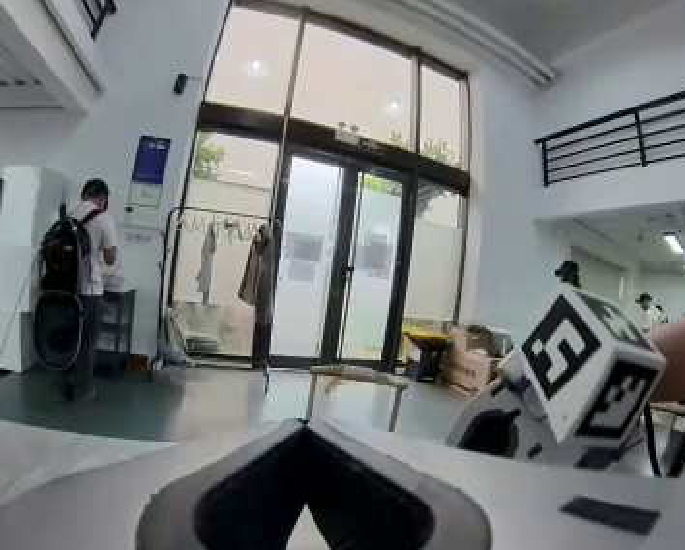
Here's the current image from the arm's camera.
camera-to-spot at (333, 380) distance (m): 1.14
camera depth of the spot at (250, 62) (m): 2.72
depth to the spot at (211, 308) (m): 2.66
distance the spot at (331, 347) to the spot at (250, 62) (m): 3.29
